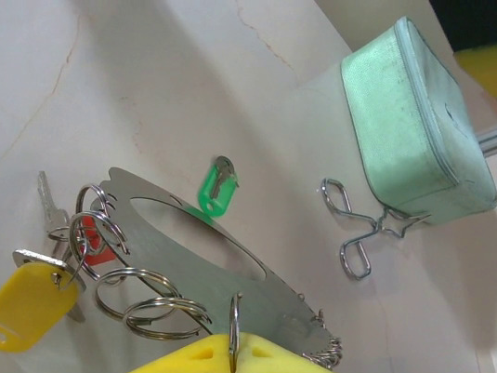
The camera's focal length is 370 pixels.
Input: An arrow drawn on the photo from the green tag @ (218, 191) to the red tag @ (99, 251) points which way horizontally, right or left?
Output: left
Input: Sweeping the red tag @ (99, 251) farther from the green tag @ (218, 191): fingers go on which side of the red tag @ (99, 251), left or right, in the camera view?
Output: right
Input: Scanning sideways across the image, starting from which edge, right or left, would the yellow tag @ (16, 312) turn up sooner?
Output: left
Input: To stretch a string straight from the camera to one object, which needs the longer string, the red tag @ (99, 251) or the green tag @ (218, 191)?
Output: the green tag
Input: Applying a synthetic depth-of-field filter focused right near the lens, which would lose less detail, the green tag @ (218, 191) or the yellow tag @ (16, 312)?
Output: the yellow tag
